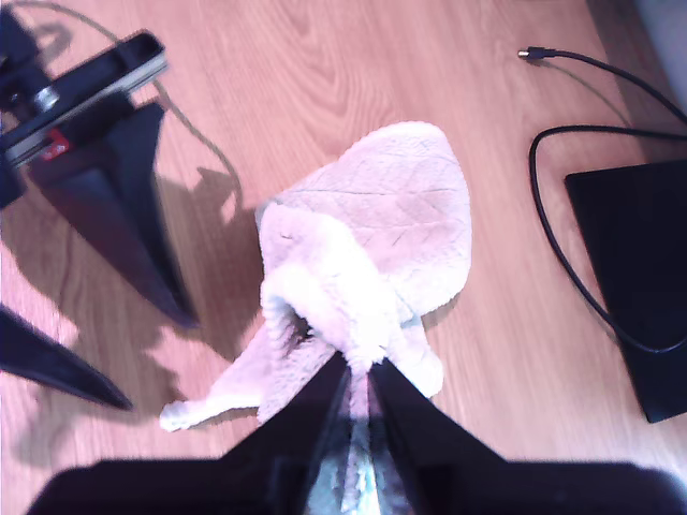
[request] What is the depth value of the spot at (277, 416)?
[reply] Maybe 9.2 centimeters.
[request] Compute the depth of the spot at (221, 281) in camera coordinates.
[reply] That's 27.2 centimeters.
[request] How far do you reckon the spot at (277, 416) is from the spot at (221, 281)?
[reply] Around 19.0 centimeters.
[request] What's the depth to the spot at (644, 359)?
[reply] Estimated at 33.2 centimeters.
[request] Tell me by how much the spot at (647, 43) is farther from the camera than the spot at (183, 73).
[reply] 13.7 centimeters more distance.
